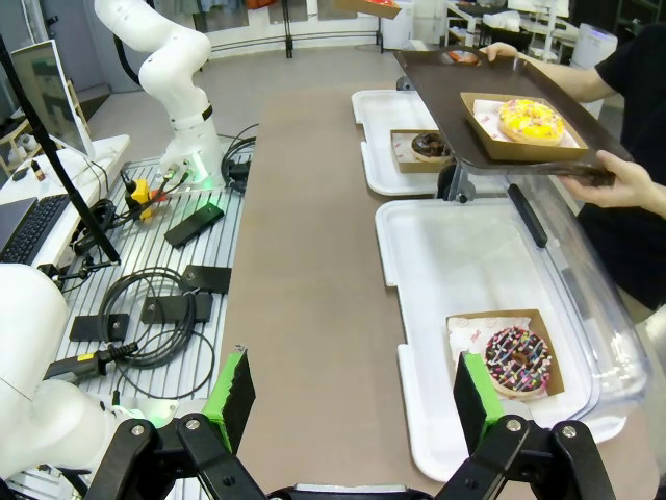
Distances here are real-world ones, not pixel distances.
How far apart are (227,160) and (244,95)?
2435mm

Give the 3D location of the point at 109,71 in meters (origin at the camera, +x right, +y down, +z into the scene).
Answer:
(-2.653, -2.226, 3.558)

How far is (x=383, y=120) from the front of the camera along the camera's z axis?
34.61 inches

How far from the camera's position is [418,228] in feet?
2.051

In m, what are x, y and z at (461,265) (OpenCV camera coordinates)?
(0.202, 0.010, 0.570)

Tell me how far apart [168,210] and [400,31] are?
359.8 cm

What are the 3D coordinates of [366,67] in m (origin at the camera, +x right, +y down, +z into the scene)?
(0.334, -1.872, 3.375)

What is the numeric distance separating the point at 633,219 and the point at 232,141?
1.110 meters

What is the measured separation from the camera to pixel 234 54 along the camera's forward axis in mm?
3886

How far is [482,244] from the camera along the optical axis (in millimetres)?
598

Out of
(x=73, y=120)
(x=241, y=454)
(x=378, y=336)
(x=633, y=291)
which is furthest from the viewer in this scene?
(x=73, y=120)

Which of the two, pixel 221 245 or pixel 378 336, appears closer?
pixel 378 336

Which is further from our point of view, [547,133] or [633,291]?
[633,291]

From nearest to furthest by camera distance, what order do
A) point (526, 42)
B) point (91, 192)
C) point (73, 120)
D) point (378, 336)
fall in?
point (378, 336)
point (73, 120)
point (91, 192)
point (526, 42)

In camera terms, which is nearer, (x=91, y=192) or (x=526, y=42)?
(x=91, y=192)

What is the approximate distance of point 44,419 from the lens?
0.958ft

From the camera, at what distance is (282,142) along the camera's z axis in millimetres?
854

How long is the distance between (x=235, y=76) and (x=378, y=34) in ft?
5.294

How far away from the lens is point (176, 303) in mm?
719

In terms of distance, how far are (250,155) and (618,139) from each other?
319.9cm

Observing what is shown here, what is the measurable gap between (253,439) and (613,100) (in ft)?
14.911

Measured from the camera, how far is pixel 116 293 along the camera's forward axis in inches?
28.68

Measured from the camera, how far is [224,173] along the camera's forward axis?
0.983 meters
